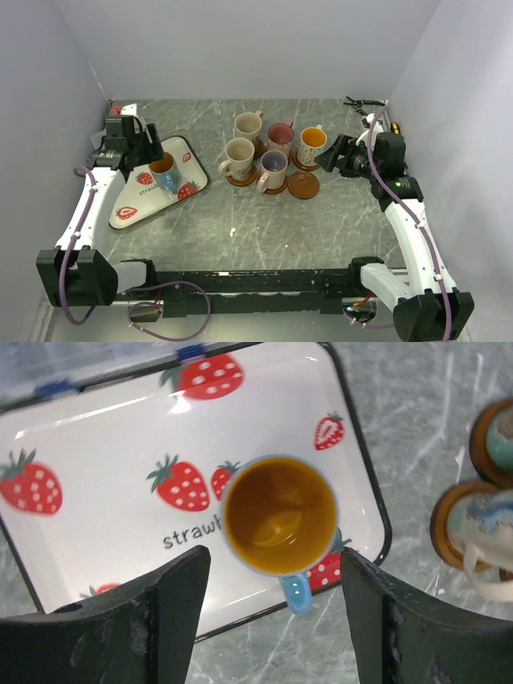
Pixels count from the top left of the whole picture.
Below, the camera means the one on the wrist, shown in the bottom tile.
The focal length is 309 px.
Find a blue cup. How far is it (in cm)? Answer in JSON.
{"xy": [280, 517], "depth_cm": 31.4}
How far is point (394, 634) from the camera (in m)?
0.077
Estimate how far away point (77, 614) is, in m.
0.069
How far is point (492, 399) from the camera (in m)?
0.370
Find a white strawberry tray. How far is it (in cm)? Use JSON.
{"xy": [93, 534], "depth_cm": 30.0}
